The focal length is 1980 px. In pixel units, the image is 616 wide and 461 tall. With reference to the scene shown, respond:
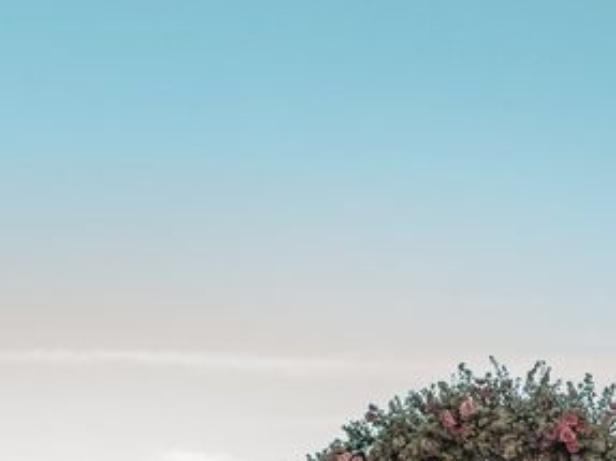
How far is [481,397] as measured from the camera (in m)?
7.86

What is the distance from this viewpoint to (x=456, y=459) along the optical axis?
7.82 metres

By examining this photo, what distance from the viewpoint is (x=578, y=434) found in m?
7.71

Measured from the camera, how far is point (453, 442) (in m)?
7.83

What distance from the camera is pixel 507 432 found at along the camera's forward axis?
7.75 meters

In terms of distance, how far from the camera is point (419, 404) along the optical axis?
7915mm

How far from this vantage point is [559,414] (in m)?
7.75

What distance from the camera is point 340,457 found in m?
7.92
